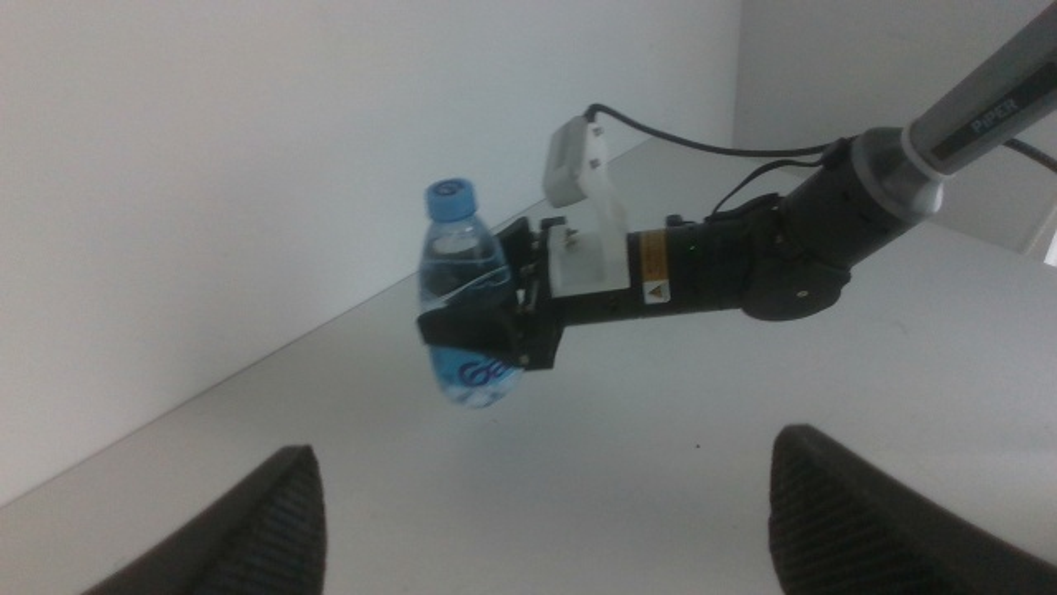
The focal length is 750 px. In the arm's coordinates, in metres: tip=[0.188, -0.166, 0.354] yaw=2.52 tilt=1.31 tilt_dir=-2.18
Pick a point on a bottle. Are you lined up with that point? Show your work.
Bottle: at (464, 271)
Where the gripper would land if lowered vertically: below the picture
Gap right in the picture ~ -0.053 m
Gap up in the picture ~ 0.302 m
Picture right, in the arm's axes = (cos(yaw), sin(yaw)) = (cos(2.52), sin(2.52)) = (-0.813, 0.582)
Picture up, in the arm's axes = (-sin(yaw), cos(yaw)) = (-0.582, -0.813)
Move = gap right * picture right + gap up * picture up = -0.053 * (-0.813, 0.582) + 0.302 * (-0.582, -0.813) = (-0.133, -0.276) m
Target = tip + move = (0.188, -0.166) + (-0.133, -0.276) = (0.055, -0.442) m
Distance to move = sqrt((-0.133)**2 + (-0.276)**2) = 0.306 m
Lined up (within 0.02 m)? 0.306 >= 0.02, so no
